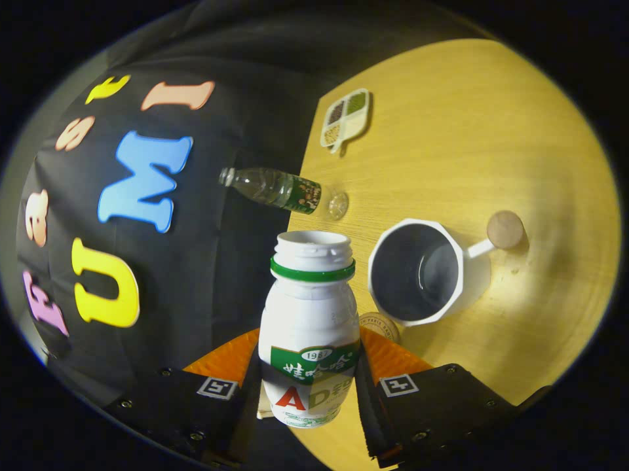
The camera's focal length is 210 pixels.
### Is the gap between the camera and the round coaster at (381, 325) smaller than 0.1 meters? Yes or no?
No.

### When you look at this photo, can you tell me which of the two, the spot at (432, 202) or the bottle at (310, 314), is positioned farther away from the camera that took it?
The spot at (432, 202).

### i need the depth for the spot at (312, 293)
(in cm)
9.2 centimeters.

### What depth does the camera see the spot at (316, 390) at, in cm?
8.8 centimeters.

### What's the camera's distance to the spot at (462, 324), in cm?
15.1 centimeters.

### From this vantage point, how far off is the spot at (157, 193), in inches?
20.7 inches.

